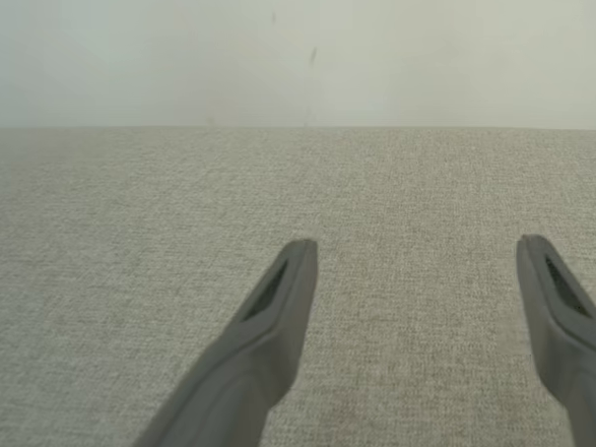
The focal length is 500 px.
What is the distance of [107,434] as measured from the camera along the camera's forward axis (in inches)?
6.27

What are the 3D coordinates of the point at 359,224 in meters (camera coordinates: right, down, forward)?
(0.028, 0.000, 0.226)

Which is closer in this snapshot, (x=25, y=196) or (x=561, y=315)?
(x=561, y=315)

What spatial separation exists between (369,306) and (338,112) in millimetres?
368

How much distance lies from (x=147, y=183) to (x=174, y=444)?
23.1 centimetres

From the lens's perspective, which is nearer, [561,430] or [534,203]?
[561,430]

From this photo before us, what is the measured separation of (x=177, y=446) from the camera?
0.238ft

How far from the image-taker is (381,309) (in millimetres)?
179

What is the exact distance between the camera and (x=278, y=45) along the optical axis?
50.0cm

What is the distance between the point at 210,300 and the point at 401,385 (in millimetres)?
82

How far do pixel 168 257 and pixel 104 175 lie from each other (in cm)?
10.4

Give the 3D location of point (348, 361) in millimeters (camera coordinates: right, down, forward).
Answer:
(17, 45, 163)

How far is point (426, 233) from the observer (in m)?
0.21

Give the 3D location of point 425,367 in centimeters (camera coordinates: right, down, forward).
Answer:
(4.1, 4.7, 15.5)

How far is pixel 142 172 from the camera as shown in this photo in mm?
304

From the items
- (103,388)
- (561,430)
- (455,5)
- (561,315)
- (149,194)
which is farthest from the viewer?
(455,5)

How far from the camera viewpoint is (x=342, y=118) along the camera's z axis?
52.1cm

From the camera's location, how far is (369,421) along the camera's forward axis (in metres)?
0.14

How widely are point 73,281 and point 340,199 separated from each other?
0.377 feet

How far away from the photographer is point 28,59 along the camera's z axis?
581mm

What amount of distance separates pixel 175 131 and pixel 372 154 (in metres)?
0.14

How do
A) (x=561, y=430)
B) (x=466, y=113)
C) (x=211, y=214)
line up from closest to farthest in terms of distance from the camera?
(x=561, y=430) → (x=211, y=214) → (x=466, y=113)

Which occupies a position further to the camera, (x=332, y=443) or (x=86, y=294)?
(x=86, y=294)
